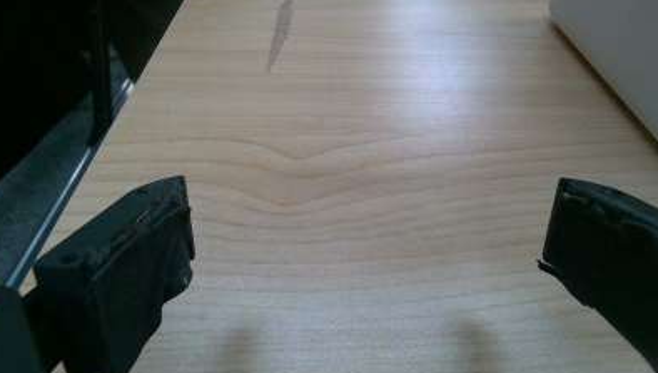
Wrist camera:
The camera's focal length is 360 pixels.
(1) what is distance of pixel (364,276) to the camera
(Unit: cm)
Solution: 12.4 cm.
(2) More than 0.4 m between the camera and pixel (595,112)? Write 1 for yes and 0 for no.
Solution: 0
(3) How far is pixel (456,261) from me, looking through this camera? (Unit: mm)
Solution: 128 mm.
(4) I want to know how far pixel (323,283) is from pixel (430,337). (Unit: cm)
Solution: 3.8 cm.
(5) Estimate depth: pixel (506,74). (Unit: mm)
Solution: 199 mm.
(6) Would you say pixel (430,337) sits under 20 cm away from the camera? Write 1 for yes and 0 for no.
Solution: 1
